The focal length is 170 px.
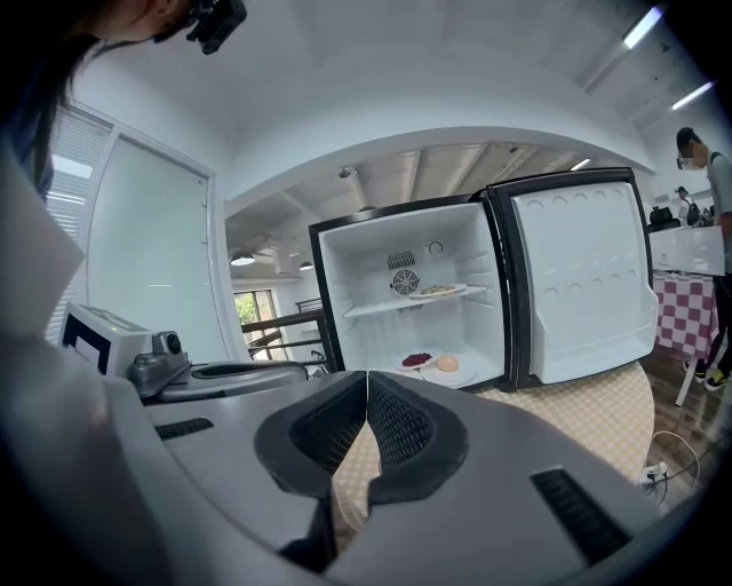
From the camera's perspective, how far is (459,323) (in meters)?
0.535

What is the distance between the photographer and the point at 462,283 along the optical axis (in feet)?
1.617

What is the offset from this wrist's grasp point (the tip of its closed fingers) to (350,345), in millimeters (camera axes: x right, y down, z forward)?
(-35, 89, 303)

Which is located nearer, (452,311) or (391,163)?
(452,311)

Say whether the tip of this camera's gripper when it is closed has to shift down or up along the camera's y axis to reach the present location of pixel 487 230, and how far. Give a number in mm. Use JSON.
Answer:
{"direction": "up", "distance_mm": 178}

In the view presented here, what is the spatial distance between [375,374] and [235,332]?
156.6 cm

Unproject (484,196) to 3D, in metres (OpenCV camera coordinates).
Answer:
(0.254, -0.198, 0.308)

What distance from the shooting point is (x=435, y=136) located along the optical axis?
111.3 cm

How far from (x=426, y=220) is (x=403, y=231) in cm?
7.3

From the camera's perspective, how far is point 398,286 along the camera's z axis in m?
0.553

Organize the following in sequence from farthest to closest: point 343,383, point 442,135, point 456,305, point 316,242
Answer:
point 442,135 → point 456,305 → point 316,242 → point 343,383

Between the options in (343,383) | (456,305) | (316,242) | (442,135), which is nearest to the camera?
(343,383)

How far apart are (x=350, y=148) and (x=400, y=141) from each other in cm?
41.6

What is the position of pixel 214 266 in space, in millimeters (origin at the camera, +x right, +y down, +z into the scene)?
(-1241, -170, 1120)

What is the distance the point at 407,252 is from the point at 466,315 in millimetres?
278

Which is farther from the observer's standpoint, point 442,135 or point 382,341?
point 442,135

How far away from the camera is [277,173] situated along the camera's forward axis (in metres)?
1.204

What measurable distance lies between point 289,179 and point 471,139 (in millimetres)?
1679

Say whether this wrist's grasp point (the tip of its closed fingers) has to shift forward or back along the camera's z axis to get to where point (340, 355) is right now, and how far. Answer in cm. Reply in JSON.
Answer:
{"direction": "forward", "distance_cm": 26.8}

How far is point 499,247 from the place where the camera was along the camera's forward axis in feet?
1.038

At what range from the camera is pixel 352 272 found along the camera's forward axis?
558 mm

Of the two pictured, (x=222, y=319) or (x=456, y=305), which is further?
(x=222, y=319)

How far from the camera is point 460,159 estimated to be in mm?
3085

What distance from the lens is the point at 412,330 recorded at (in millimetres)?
558

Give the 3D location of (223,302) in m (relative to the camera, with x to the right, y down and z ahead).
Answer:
(-1.156, 0.125, 1.144)

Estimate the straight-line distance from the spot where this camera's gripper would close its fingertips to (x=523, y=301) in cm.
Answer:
36.0

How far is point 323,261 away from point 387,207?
182mm
